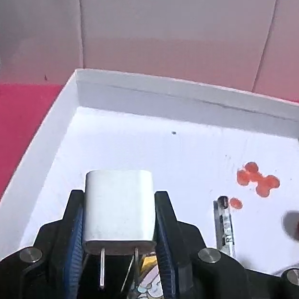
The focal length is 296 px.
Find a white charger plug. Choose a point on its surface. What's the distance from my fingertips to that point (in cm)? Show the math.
Where the fingertips would meet: pixel (116, 207), depth ≈ 13.1 cm
White charger plug: pixel (119, 210), depth ≈ 9.8 cm
Forward = object depth − fingertip depth = 9.8 − 13.1 = -3.3 cm
Right of the fingertips ≈ 0.1 cm
Down from the fingertips ≈ -0.7 cm
Straight-line distance = √(forward² + right² + down²) = √((-3.3)² + 0.1² + (-0.7)²) = 3.4 cm
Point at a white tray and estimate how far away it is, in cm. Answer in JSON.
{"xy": [188, 97], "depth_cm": 26.3}
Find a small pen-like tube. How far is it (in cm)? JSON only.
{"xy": [224, 228], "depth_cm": 19.2}
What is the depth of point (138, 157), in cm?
24.2
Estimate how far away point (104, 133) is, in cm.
26.3
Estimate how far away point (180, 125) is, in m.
0.272
